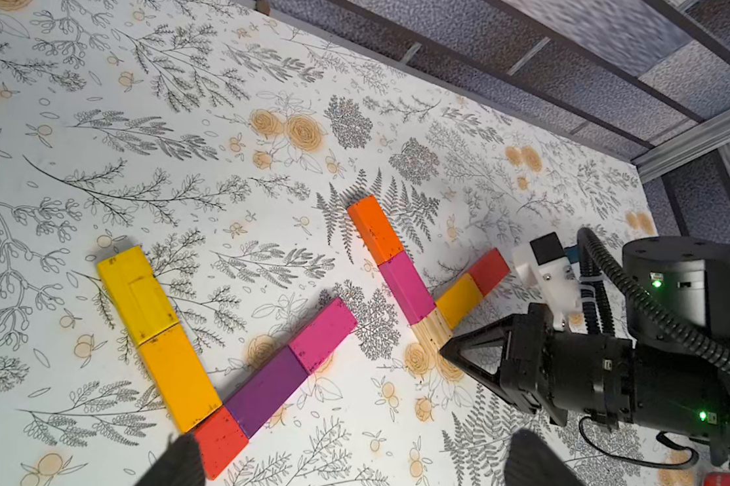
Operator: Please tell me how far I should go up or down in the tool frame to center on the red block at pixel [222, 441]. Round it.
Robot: 0.17 m down
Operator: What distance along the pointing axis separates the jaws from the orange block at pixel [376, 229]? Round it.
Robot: 0.31 m
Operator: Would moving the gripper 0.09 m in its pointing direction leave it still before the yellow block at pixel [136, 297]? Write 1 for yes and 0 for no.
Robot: 1
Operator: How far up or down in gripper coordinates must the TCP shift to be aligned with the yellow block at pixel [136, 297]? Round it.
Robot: 0.10 m down
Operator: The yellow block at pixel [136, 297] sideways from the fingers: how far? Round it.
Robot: 0.14 m to the left
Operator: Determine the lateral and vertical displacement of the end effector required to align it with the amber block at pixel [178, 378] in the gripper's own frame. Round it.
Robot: 0.11 m to the left; 0.14 m down
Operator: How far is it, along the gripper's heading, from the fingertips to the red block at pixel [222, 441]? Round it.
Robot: 0.13 m
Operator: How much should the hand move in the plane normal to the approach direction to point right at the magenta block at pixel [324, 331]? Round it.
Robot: 0.02 m to the left; 0.16 m down
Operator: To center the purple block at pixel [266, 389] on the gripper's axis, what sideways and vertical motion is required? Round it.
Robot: 0.06 m to the left; 0.17 m down
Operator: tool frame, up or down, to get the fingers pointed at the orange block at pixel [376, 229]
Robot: down
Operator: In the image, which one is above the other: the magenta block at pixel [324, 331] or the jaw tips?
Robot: the magenta block at pixel [324, 331]
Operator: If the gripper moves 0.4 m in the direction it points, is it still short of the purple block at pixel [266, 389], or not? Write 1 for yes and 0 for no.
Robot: 0
